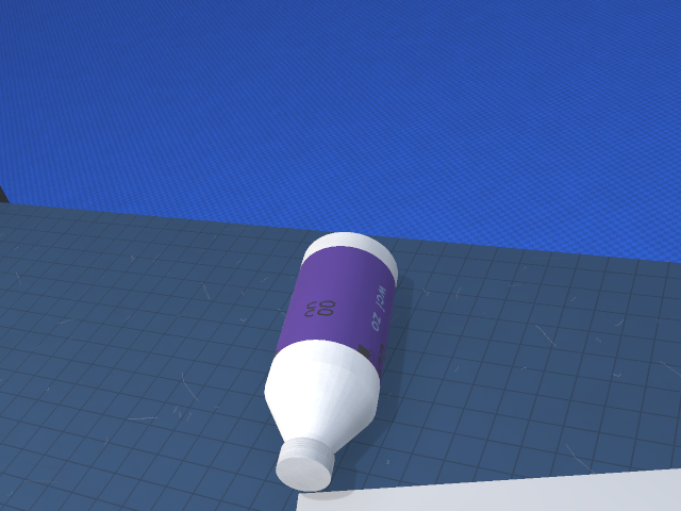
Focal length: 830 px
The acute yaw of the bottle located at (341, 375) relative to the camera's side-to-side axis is 81 degrees.
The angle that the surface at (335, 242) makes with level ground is 3 degrees.
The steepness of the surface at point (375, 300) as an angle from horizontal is 58 degrees.
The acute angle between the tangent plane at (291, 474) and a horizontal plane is 90 degrees.
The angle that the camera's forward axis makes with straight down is 53 degrees.
